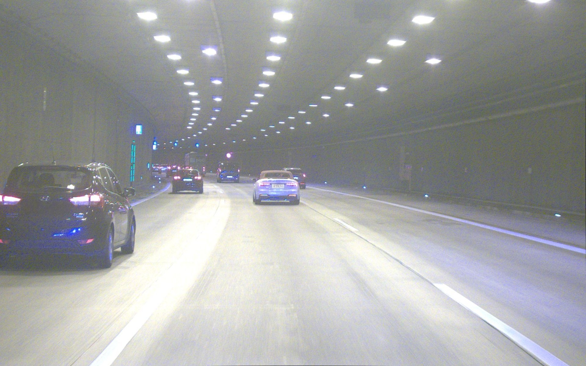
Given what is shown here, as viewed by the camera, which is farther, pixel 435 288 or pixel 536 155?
pixel 536 155

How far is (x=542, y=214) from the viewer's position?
108 ft

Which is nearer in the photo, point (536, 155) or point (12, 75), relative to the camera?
point (12, 75)

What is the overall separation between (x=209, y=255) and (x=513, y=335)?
906cm

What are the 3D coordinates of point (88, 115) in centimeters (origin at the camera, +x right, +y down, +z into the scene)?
(-725, -228, 3750)

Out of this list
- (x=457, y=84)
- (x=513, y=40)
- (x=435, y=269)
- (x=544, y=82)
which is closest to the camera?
(x=435, y=269)

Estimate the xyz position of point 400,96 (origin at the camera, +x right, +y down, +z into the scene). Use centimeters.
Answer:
(522, -393, 4971)

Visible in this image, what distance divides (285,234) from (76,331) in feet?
46.5

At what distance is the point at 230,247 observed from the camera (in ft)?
64.3

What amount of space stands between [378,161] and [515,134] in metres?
35.3

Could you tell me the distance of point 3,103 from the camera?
24.8 m

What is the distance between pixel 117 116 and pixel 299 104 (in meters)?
16.0

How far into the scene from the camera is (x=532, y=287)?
1352 centimetres

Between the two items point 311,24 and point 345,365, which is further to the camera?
point 311,24

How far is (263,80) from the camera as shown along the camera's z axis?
4384cm

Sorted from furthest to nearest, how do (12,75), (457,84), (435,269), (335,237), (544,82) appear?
(457,84) → (544,82) → (12,75) → (335,237) → (435,269)

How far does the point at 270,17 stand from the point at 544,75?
1439cm

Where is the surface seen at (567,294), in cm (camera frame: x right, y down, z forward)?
(335, 139, 1266)

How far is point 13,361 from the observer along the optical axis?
828 cm

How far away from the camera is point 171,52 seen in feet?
109

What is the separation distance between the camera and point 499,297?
1234 centimetres

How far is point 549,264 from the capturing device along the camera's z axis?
1654cm

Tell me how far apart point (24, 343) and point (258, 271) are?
6508 mm
